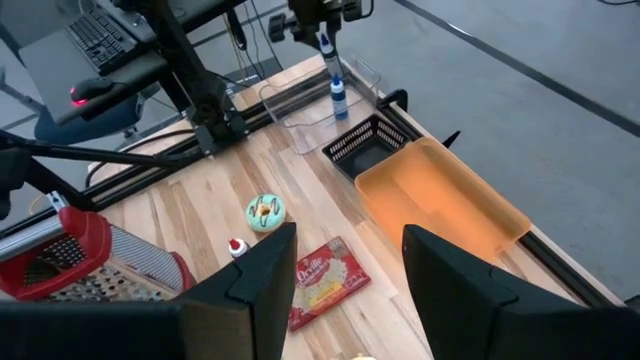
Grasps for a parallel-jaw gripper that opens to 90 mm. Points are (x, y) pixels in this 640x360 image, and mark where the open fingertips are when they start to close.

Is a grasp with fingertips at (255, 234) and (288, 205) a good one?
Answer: Yes

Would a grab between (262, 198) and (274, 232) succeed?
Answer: Yes

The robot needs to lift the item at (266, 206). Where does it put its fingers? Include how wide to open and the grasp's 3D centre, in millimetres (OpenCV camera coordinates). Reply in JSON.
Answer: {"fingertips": [[250, 230], [290, 211]], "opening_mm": 90, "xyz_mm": [-103, 82, 671]}

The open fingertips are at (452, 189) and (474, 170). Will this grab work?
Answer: Yes

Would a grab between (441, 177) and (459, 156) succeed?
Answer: Yes

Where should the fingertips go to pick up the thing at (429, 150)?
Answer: [[378, 238], [398, 221]]

